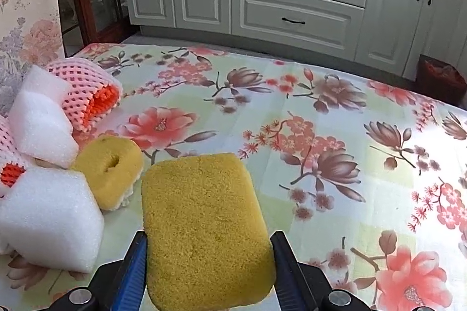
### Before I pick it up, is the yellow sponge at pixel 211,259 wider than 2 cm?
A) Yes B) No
A)

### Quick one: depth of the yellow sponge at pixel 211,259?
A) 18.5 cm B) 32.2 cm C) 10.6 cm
C)

